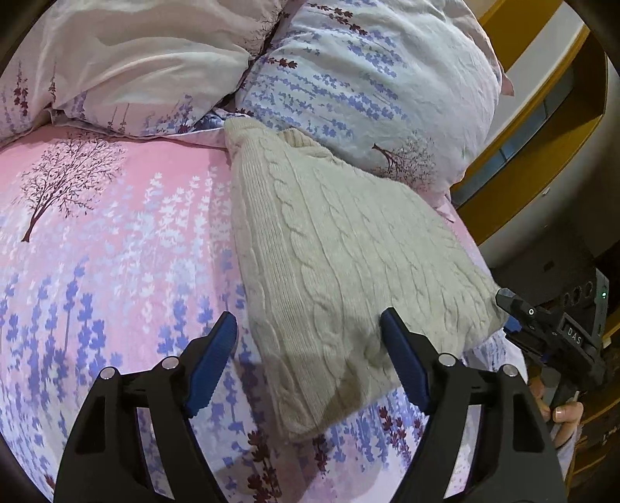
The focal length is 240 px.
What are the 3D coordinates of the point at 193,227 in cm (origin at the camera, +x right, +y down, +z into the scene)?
(-7.6, -1.6, 14.5)

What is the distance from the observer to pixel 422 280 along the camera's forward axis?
155 mm

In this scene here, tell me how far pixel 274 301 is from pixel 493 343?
14.20 inches

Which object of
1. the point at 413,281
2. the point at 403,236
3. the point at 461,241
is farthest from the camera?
the point at 461,241

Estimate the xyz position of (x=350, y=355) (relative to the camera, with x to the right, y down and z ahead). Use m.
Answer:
(0.020, 0.049, 0.105)

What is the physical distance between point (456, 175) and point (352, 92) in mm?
239

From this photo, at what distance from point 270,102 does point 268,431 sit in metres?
0.263

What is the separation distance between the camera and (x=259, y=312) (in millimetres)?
106

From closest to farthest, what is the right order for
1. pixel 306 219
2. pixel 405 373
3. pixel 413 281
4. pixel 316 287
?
pixel 405 373, pixel 316 287, pixel 306 219, pixel 413 281

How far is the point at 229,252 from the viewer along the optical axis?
150mm

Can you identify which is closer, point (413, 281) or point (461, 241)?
point (413, 281)

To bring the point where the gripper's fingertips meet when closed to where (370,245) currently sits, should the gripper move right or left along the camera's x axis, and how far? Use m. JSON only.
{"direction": "right", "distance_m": 0.039}

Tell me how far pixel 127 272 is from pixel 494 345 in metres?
0.441

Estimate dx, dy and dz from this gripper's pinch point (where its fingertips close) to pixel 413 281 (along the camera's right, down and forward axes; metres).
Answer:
(0.071, -0.015, 0.019)

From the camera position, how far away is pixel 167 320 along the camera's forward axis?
106 mm

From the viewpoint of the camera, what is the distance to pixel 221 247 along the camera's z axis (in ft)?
0.487

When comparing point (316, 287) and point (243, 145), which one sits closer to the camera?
point (316, 287)

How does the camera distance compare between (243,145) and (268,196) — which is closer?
(268,196)

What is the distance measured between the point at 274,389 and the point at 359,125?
9.82 inches

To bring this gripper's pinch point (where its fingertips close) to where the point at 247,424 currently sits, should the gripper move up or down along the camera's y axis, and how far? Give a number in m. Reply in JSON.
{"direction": "down", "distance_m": 0.054}

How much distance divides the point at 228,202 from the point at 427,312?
0.162m

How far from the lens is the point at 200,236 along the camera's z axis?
14.4 centimetres

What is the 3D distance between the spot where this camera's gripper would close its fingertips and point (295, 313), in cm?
3.0

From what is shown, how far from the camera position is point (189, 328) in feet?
0.365

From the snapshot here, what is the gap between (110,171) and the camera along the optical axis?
128mm

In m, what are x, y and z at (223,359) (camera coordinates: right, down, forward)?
(-0.037, 0.046, 0.090)

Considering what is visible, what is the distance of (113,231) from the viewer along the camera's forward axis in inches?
4.43
